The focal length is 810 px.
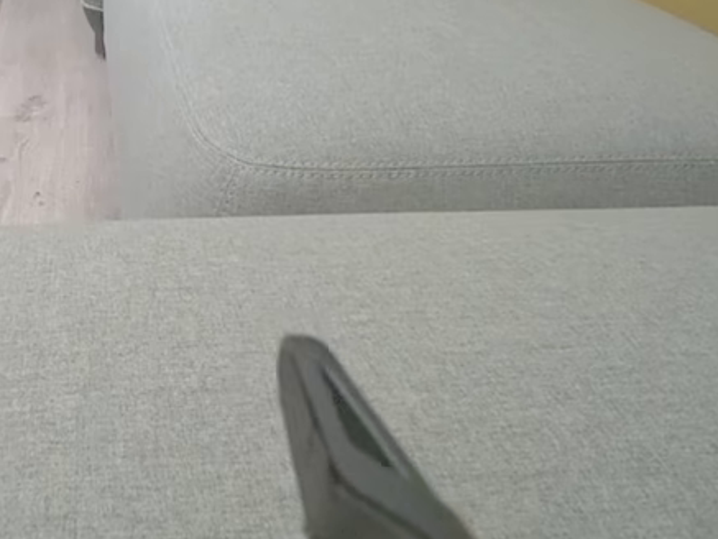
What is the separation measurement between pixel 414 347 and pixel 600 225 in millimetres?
175

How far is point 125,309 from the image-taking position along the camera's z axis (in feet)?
1.015

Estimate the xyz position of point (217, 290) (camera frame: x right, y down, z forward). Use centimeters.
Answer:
(-5.8, 0.8, 33.4)

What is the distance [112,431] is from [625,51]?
618 mm

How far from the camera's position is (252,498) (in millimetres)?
233

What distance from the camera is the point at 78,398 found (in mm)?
257

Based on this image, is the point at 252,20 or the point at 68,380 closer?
the point at 68,380

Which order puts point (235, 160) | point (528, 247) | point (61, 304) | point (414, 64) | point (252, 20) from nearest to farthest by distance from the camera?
point (61, 304) → point (528, 247) → point (235, 160) → point (414, 64) → point (252, 20)

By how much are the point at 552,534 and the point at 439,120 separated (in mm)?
412

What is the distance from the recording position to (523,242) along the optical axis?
417 mm

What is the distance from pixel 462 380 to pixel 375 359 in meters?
0.030

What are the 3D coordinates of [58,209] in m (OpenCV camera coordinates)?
(-0.430, -0.091, 1.117)

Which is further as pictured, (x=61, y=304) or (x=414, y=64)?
(x=414, y=64)

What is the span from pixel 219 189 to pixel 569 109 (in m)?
0.263

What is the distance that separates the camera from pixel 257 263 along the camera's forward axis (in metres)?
0.363

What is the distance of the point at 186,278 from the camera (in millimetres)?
340

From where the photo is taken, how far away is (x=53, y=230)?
0.377 meters

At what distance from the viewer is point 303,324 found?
12.42 inches

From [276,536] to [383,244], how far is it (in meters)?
0.196

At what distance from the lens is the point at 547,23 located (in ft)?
2.556

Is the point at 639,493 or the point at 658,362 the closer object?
the point at 639,493

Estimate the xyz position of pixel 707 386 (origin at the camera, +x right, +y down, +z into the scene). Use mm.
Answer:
(115, 41, 314)

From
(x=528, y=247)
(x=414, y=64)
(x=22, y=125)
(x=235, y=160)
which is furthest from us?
(x=22, y=125)
